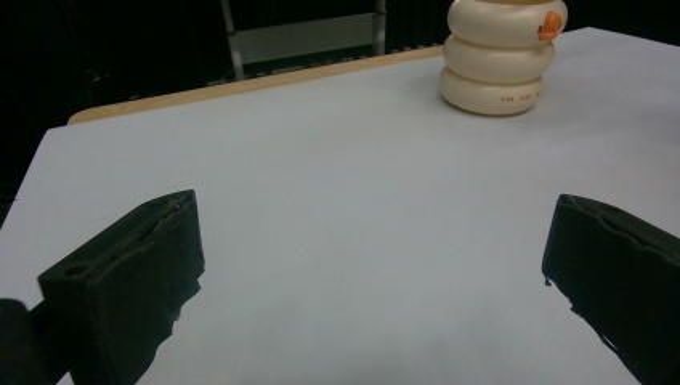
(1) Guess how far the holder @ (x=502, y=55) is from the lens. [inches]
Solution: The holder @ (x=502, y=55) sits about 12.1 inches away.
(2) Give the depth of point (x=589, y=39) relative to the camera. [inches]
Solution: About 21.1 inches from the camera.
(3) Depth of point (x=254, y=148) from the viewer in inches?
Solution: Close to 12.2 inches.
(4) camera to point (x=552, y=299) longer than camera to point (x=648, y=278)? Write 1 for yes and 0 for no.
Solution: 1
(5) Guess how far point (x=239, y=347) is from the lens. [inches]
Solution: Maybe 6.6 inches.
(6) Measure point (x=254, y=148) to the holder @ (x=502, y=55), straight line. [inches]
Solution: My estimate is 9.3 inches.
